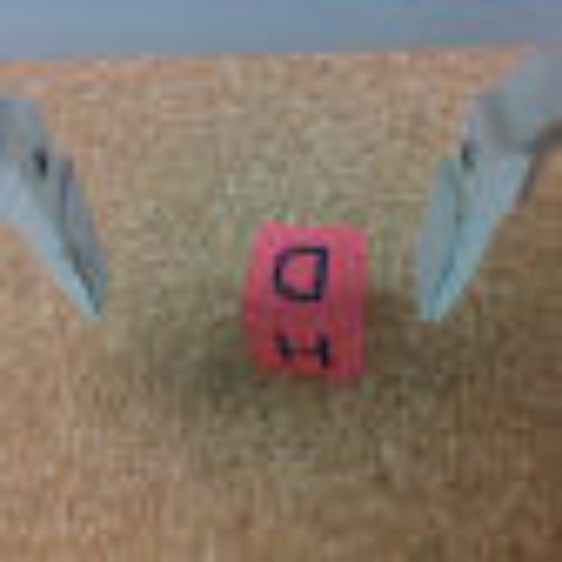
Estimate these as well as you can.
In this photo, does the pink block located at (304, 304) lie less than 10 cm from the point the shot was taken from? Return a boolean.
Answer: False
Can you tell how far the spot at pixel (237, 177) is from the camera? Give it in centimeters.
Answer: Close to 28.4 cm.
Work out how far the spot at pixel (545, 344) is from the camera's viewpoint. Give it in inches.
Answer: The spot at pixel (545, 344) sits about 9.0 in away.
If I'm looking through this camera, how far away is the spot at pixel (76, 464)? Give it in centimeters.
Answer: About 22.2 cm.
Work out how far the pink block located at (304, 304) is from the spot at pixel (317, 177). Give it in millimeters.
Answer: 88 mm or so.
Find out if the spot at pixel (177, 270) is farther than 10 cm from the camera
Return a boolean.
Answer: True
